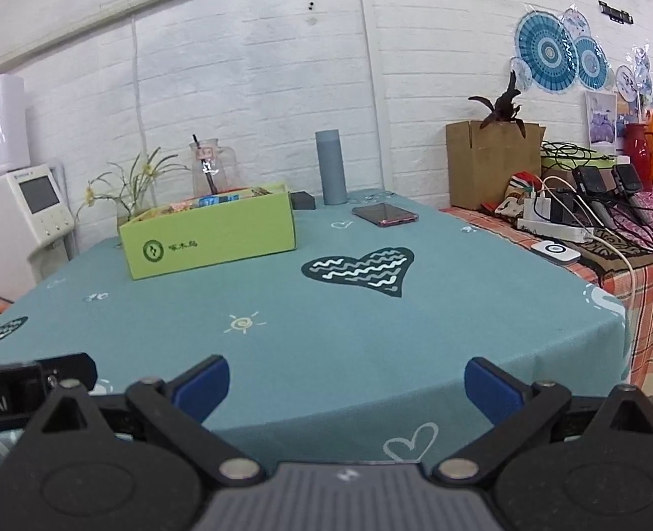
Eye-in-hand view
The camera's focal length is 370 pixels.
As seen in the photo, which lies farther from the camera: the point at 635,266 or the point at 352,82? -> the point at 352,82
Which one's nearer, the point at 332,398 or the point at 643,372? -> the point at 332,398
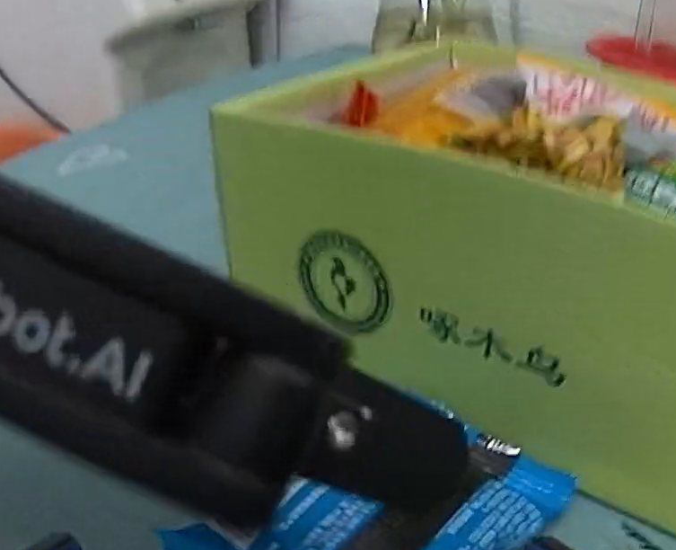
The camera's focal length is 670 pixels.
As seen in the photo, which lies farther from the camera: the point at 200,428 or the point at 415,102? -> the point at 415,102
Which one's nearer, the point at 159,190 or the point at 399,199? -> the point at 399,199
